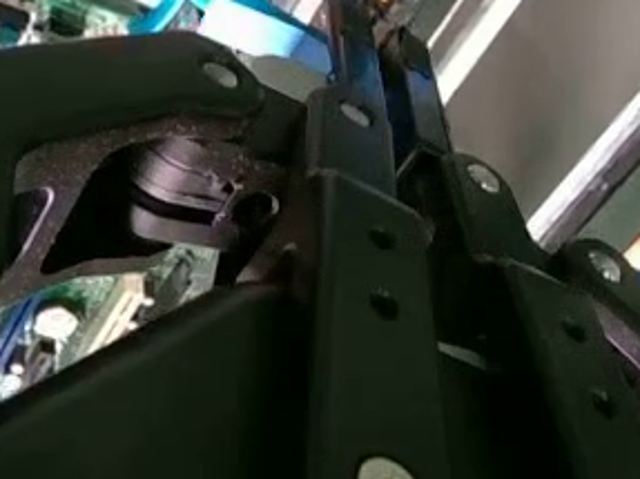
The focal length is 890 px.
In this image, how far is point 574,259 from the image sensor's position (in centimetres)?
12.3

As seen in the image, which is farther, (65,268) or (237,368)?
(65,268)

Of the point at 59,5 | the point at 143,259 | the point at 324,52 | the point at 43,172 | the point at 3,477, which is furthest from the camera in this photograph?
the point at 59,5

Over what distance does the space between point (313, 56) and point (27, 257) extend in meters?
0.074

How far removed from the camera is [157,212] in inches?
4.34

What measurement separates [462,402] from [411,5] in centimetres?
11.4

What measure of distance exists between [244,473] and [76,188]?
4.0 cm

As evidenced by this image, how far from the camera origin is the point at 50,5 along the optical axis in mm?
317

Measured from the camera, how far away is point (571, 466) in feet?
0.263

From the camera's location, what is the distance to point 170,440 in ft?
0.235

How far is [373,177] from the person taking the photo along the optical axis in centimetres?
11.4

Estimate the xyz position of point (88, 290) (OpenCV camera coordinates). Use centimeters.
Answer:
(-11.0, 2.3, 42.1)

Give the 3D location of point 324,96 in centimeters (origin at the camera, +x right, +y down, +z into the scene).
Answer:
(0.1, -2.0, 12.4)

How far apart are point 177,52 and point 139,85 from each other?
1.1 centimetres

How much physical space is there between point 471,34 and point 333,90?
8.5cm

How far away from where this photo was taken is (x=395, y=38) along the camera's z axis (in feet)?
0.503

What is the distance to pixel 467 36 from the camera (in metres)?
0.202

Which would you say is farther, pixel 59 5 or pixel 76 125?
pixel 59 5

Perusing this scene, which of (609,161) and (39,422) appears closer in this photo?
(39,422)

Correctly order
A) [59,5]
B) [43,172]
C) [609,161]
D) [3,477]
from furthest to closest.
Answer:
[59,5] → [609,161] → [43,172] → [3,477]

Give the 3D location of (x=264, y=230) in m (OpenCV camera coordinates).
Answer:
(-0.007, -0.001, 0.118)

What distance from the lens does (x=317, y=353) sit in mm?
77

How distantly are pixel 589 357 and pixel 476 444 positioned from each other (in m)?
0.016
